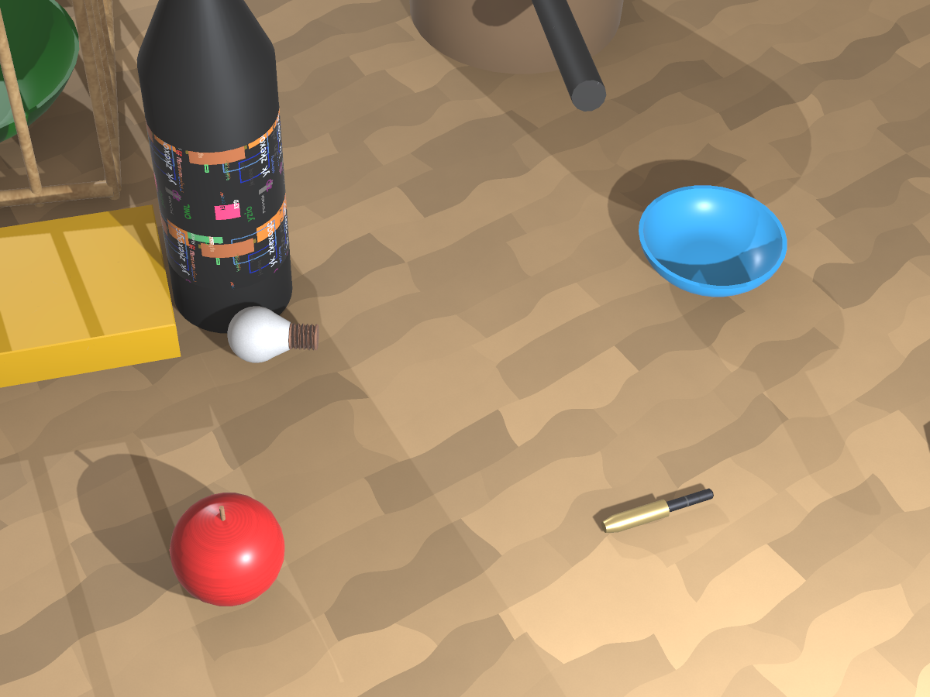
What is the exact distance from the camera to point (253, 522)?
810 millimetres

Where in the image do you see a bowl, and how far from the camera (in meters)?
(712, 240), 1.032 meters

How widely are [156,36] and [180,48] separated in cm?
1.8

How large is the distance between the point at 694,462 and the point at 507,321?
155 millimetres

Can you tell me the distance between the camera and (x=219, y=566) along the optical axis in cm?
79.8

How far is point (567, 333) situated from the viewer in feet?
3.208

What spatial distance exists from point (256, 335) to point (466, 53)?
330 mm

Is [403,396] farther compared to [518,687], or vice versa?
[403,396]

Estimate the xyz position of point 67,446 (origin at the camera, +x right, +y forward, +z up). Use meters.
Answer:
(-0.233, 0.905, -0.058)

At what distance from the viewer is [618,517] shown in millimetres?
872

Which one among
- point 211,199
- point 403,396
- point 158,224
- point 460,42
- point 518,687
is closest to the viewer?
point 518,687

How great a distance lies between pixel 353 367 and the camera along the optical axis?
95.3 cm

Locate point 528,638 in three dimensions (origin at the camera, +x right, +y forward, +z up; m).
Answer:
(0.034, 0.830, -0.156)

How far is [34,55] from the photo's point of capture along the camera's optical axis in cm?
112.0

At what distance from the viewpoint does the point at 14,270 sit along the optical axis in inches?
37.66

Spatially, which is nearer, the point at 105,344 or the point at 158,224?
the point at 105,344

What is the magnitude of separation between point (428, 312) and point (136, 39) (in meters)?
0.354

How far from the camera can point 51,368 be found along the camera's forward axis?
3.055 feet
